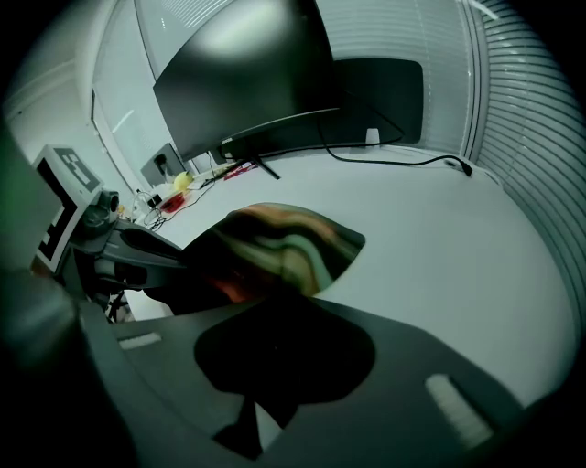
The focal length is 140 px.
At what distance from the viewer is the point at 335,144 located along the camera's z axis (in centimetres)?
39.5

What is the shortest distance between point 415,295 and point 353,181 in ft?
0.670

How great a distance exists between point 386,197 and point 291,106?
0.268 meters

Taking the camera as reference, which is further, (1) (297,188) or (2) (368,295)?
(1) (297,188)

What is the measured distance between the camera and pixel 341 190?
0.719 ft

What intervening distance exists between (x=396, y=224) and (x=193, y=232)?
0.340 m

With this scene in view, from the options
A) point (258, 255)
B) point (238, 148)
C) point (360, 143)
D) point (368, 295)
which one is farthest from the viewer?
point (238, 148)

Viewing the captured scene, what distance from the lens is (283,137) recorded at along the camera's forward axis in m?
0.428

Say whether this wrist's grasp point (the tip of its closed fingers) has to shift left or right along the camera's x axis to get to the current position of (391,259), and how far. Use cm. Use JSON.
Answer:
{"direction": "right", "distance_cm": 10.5}

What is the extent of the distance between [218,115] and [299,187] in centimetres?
34.1

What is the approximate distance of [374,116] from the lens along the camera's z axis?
288 mm

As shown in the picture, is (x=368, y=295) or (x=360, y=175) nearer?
(x=368, y=295)

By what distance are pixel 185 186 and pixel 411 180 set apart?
0.743 metres

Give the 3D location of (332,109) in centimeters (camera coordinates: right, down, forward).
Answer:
(8.1, -24.2, 21.7)

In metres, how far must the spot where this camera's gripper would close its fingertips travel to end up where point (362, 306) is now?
0.066

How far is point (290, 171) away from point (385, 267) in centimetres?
29.5

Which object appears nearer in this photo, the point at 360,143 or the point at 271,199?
the point at 271,199

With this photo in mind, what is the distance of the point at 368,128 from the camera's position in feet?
1.044

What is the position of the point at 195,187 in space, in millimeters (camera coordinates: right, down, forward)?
(-373, -166, 461)

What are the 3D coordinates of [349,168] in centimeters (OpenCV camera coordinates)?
(12.3, -13.4, 27.1)

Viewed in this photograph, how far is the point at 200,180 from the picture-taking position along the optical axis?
496 millimetres

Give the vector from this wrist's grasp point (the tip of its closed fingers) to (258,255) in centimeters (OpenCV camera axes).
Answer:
(-3.1, -2.5, 4.6)

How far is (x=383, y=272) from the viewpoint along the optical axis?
0.370ft

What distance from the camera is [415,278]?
0.320 ft

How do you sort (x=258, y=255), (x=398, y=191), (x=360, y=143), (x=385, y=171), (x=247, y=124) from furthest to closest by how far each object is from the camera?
1. (x=360, y=143)
2. (x=247, y=124)
3. (x=385, y=171)
4. (x=398, y=191)
5. (x=258, y=255)

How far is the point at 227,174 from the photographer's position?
1.474 ft
